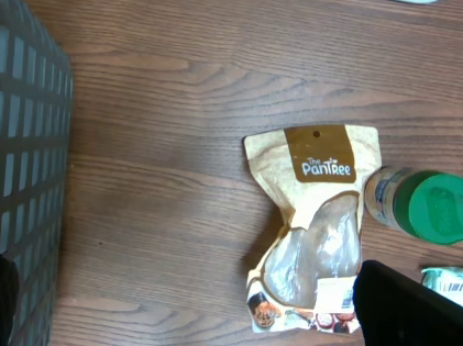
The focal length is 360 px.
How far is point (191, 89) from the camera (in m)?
0.406
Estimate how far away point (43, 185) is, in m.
0.301
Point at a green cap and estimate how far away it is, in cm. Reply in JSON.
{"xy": [437, 199], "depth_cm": 32.1}
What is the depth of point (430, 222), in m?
0.321
